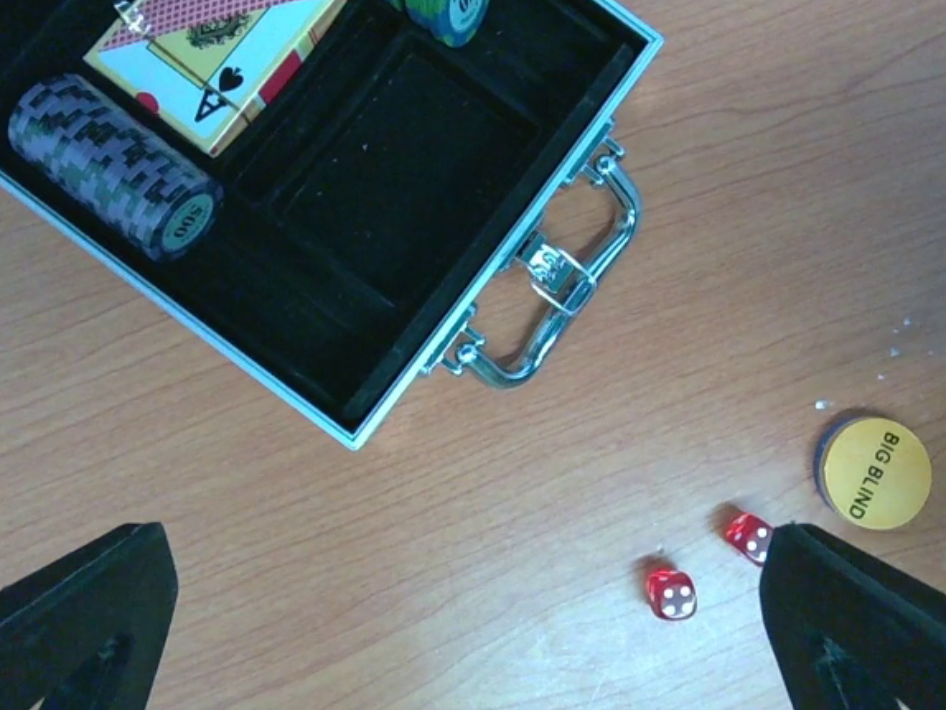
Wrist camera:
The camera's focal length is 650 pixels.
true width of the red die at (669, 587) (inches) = 0.7
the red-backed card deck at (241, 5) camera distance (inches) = 10.2
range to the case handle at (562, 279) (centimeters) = 26.8
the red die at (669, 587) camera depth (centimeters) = 25.9
